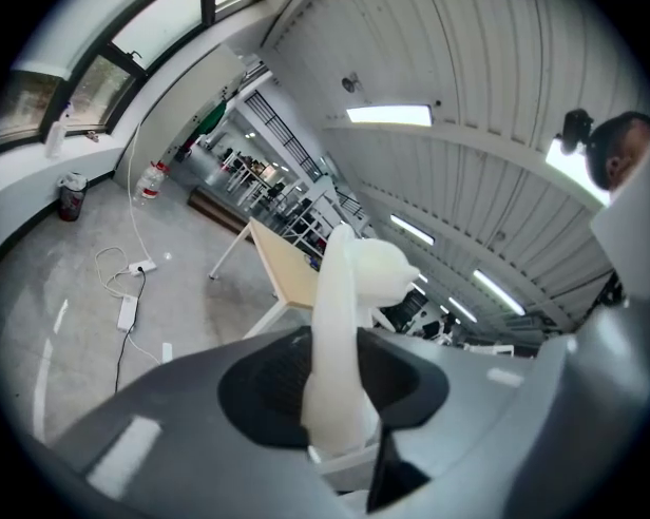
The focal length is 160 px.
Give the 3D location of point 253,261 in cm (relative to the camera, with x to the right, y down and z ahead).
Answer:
(-109.8, 3.0, 233.9)

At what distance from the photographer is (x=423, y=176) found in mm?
2025

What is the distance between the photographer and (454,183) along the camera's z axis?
5.385 ft

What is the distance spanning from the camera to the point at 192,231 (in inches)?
61.65

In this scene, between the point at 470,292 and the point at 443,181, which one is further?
the point at 470,292

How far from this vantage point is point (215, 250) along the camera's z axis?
5.654 feet

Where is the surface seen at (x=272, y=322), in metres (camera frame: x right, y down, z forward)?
(-0.278, 0.338, 0.803)

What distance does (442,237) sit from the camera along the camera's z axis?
2917mm

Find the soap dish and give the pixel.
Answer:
[346, 326]

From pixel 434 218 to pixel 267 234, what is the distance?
283.5cm

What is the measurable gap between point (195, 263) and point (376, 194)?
11.999ft

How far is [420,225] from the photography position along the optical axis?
126.75 inches

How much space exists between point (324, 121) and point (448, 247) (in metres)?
3.672

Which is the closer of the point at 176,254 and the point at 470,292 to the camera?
the point at 176,254

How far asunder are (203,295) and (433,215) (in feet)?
11.609

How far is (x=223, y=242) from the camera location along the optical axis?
2.006m

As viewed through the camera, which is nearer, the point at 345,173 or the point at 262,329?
the point at 262,329

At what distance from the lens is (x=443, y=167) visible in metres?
1.584
